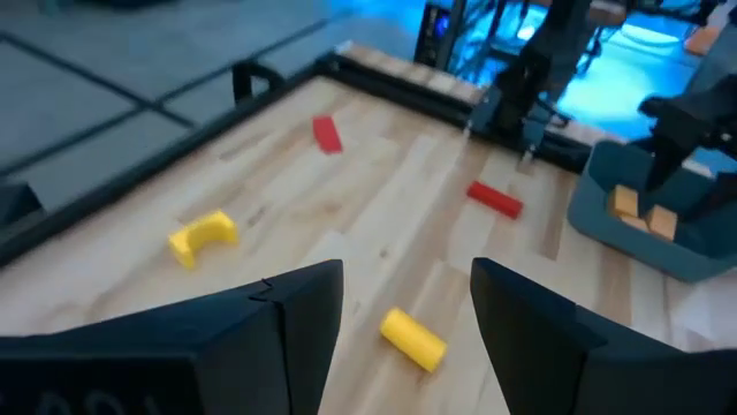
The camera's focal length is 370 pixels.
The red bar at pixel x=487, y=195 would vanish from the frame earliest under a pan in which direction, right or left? left
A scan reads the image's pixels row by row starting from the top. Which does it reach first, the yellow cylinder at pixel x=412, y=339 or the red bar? the red bar
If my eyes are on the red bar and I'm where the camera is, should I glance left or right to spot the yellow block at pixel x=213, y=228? left
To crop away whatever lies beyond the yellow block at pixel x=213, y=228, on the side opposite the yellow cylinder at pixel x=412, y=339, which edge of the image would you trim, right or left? left
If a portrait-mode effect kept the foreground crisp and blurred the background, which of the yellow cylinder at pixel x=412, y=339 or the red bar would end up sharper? the yellow cylinder
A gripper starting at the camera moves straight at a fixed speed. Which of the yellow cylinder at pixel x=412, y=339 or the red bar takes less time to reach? the yellow cylinder
